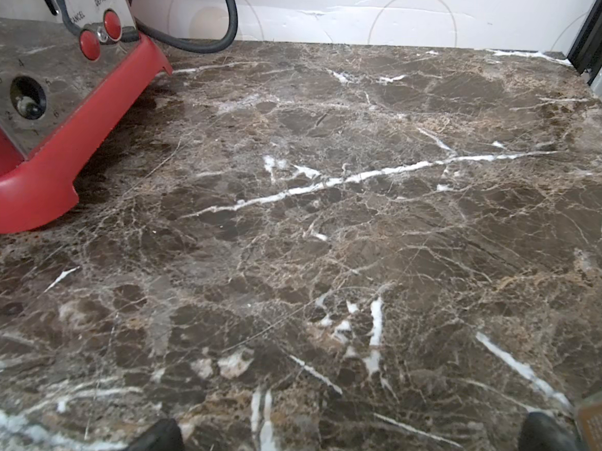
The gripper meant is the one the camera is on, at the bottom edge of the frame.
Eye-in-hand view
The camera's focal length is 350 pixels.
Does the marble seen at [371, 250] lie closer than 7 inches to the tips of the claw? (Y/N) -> Y.
